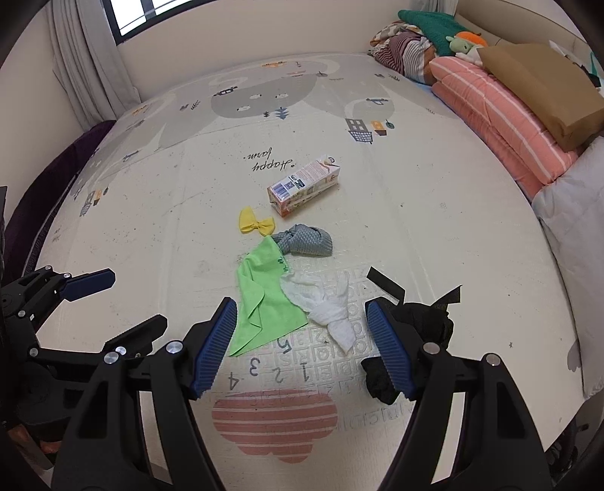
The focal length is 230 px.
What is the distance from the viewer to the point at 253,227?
36.6 centimetres

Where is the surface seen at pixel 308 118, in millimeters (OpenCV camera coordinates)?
(16, -301, 509)

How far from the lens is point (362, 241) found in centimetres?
33.8

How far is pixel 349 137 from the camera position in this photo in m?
0.461

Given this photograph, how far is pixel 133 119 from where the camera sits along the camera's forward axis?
32.38 inches

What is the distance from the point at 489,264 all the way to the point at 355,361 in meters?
0.271

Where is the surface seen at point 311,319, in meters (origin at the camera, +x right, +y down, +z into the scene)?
(0.013, 0.098, 0.289)

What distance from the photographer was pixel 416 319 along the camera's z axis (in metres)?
0.215

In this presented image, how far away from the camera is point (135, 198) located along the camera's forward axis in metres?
0.450

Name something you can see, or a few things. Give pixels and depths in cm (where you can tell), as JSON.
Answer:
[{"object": "knotted cloth", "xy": [307, 244], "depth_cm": 31.6}, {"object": "play mat", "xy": [434, 196], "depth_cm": 37.0}, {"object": "bow", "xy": [256, 224], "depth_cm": 36.6}, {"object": "pillow", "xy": [540, 83]}, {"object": "knotted tissue", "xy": [325, 302], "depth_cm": 27.4}, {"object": "carton", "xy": [304, 185], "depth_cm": 34.1}]

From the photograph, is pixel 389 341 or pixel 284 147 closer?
pixel 389 341

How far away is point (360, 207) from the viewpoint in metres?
0.370

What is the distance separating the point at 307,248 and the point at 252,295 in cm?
9.8

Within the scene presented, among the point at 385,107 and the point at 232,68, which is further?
the point at 232,68

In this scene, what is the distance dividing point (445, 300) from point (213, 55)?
1.479 m

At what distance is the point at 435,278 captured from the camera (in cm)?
29.5

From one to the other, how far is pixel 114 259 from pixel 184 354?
452 millimetres

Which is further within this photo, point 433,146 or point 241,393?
point 433,146
